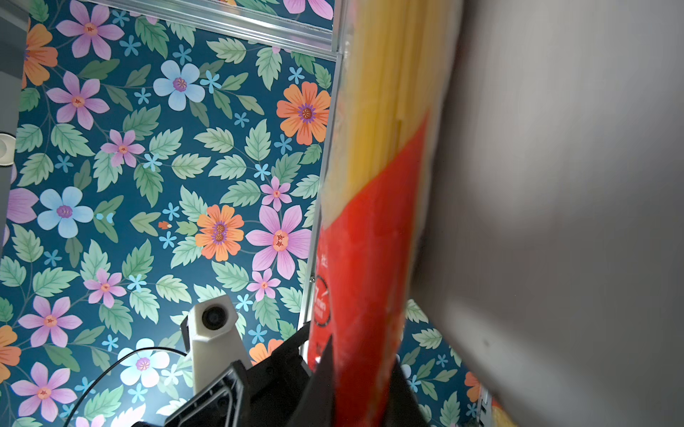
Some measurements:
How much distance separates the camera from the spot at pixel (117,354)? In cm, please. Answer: 44.9 cm
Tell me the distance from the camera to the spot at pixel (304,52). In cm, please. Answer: 47.9 cm
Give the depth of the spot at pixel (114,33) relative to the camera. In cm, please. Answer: 43.1 cm
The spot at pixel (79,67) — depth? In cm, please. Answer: 42.6 cm
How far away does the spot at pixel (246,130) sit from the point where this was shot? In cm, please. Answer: 47.3 cm
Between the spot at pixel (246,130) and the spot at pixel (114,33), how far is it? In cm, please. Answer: 27.2 cm
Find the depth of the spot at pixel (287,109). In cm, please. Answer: 48.4 cm
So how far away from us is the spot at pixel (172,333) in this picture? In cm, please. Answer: 46.3 cm
